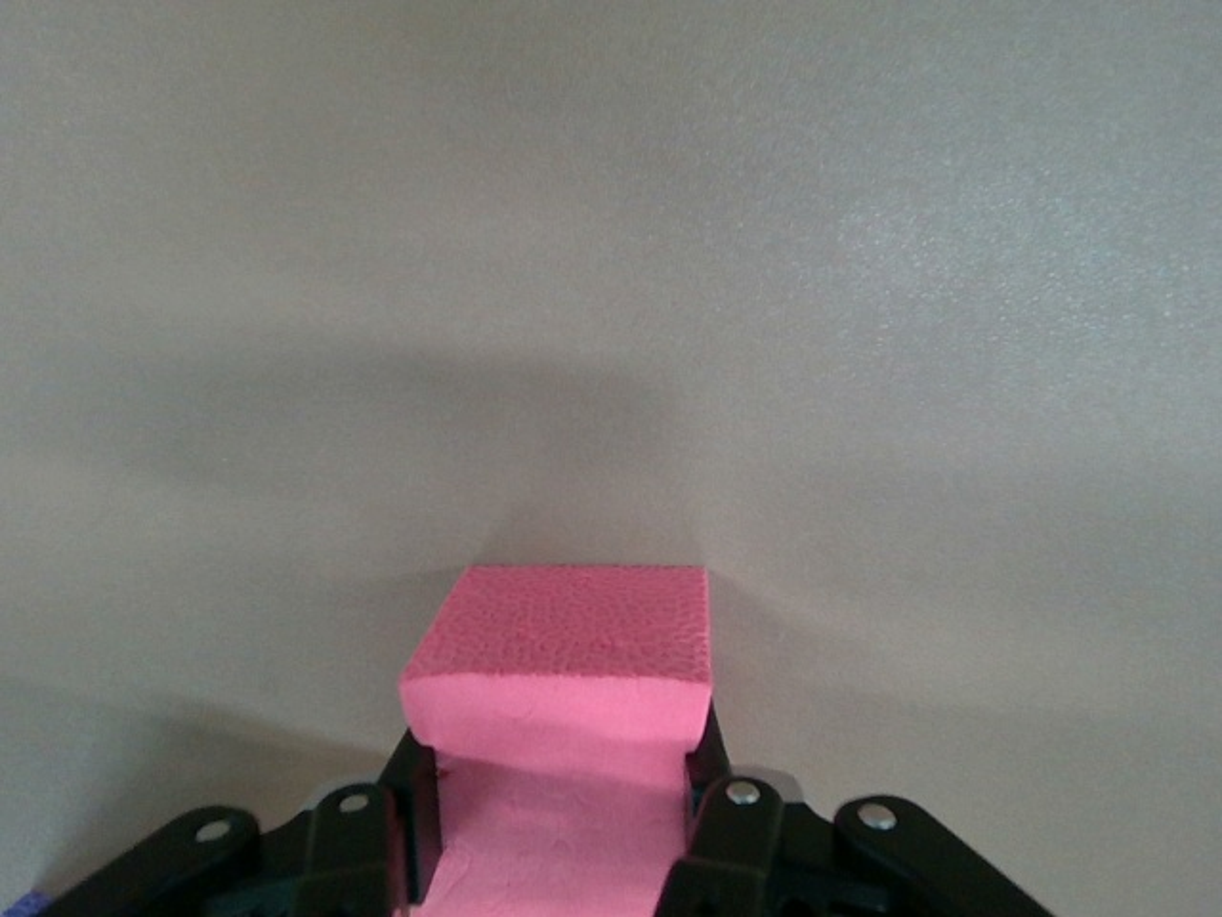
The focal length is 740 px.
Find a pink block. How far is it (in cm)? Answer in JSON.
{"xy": [558, 682], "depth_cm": 12.2}
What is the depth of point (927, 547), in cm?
17.7
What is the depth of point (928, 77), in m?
0.159
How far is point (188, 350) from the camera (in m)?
0.180
